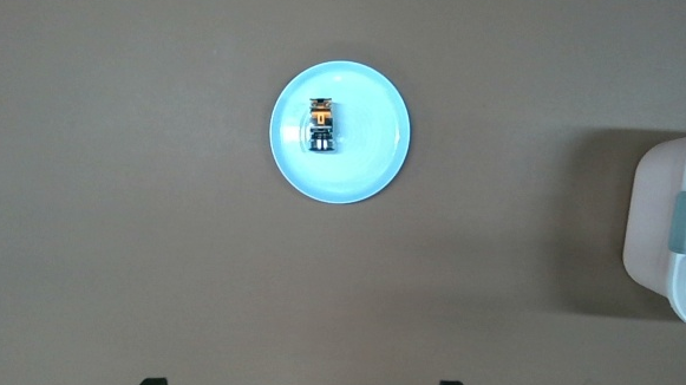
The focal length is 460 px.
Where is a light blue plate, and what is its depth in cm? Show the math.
Position in the image: (371, 118)
Endpoints: (340, 62), (340, 202)
Apparent size = 202 − 62 = 140 px
Physical size ≈ 18.4 cm
Depth = focal length × physical size / apparent size = 460 × 18.4 / 140 = 60.5 cm
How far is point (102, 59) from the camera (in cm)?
62.4
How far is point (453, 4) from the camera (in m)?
0.594
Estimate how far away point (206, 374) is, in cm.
67.8
